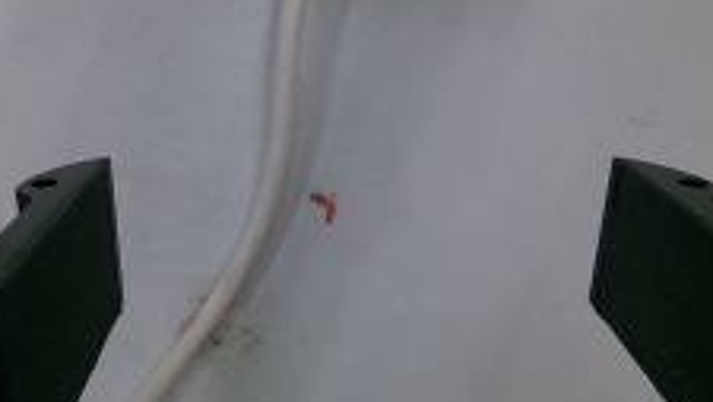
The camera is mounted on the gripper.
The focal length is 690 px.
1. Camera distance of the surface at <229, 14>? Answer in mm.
210 mm
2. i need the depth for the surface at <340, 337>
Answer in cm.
22.3 cm
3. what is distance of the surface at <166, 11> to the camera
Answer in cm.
20.8 cm
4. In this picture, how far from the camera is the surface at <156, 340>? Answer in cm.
21.9 cm
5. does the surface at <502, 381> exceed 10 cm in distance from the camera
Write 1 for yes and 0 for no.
1
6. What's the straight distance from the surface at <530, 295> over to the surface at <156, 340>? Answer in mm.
121 mm
